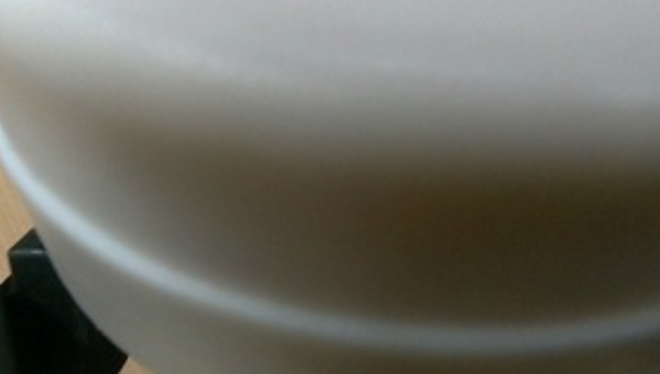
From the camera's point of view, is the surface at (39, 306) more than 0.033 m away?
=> Yep
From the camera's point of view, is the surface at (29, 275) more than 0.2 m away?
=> Nope
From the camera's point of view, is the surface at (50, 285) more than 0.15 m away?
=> Nope
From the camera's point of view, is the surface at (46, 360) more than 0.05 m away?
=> Yep
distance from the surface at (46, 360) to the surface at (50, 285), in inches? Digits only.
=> 0.5
